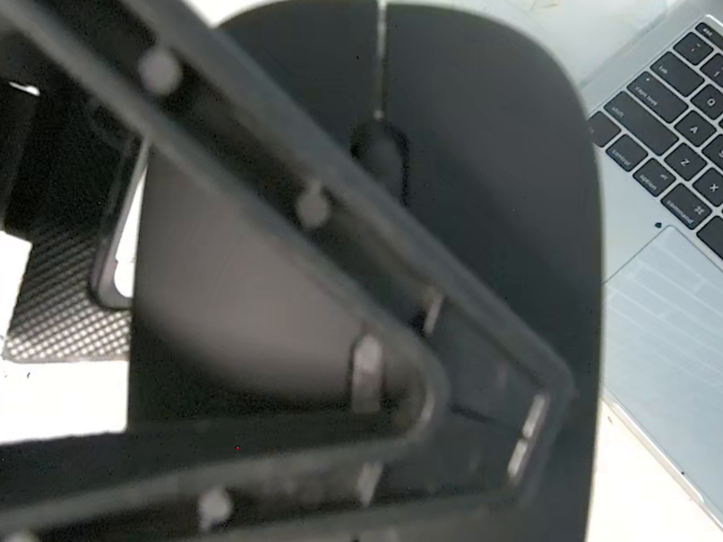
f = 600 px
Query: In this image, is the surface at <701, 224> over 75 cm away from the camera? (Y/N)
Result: N
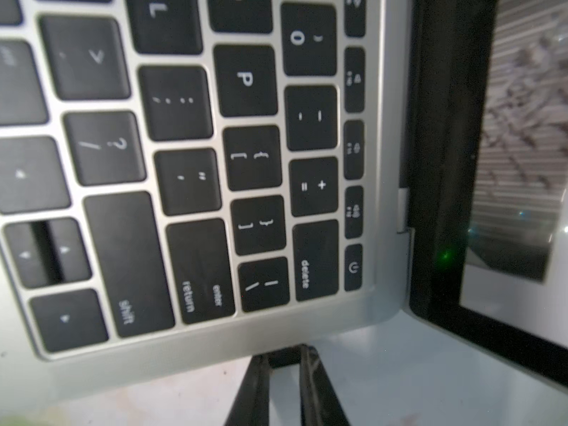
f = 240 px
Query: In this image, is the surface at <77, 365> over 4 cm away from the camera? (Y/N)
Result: Y
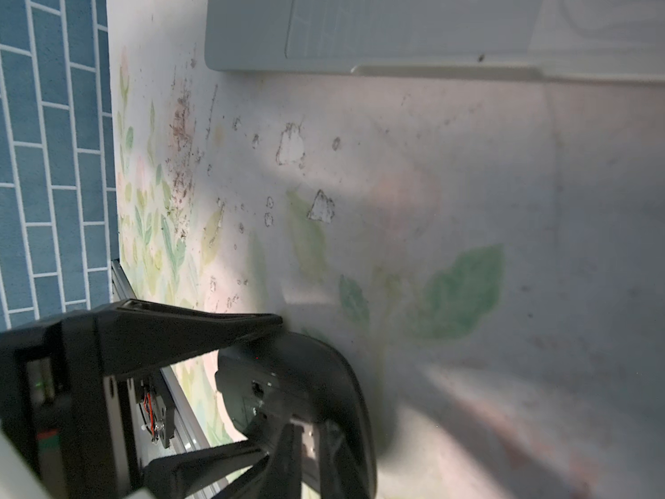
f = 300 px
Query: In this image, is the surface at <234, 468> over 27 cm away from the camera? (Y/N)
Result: N
